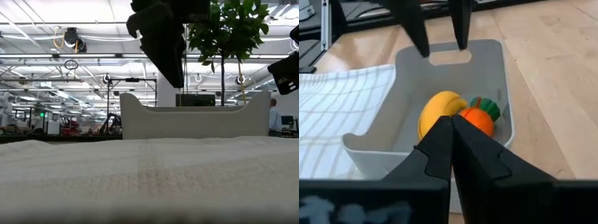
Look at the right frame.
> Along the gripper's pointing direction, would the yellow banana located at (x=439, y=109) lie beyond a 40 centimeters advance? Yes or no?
No.
